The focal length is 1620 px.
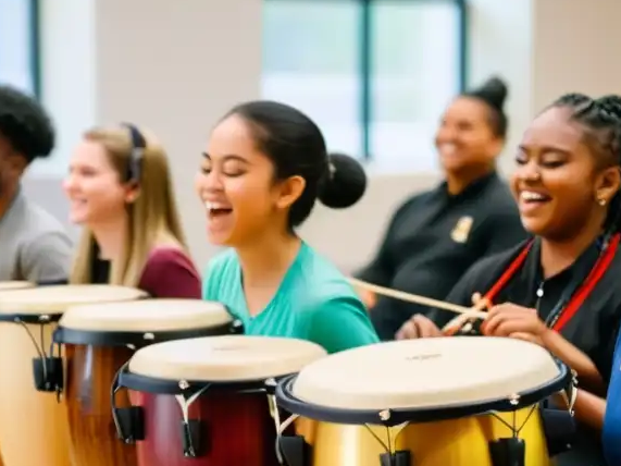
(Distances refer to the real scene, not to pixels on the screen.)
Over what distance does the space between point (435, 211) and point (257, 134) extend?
208 centimetres

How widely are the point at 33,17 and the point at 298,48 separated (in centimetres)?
143

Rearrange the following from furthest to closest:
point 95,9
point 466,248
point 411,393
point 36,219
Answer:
point 95,9, point 466,248, point 36,219, point 411,393

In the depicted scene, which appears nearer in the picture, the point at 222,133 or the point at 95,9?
the point at 222,133

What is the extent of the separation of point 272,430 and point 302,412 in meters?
0.28

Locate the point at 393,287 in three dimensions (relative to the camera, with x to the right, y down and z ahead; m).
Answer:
(0.25, 0.17, 4.87)

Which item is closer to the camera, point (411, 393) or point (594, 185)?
point (411, 393)

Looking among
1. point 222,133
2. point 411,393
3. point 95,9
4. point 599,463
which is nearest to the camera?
point 411,393

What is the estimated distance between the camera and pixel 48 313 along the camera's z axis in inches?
109

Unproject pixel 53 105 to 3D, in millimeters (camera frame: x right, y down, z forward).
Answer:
(-1177, -586, 7552)

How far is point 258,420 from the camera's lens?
7.54 ft

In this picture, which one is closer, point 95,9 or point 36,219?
point 36,219

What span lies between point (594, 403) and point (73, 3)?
211 inches

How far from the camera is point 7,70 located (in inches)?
304

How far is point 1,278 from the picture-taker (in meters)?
3.87

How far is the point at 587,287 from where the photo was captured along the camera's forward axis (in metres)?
2.73

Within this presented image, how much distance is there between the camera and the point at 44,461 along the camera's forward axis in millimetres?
2790

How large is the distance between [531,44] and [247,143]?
5564 millimetres

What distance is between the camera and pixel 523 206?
282cm

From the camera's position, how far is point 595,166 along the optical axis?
9.25 ft

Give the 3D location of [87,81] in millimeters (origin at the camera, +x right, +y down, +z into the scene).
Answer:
(-982, -668, 7247)

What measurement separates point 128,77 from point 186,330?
15.6ft

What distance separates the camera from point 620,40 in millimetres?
8467
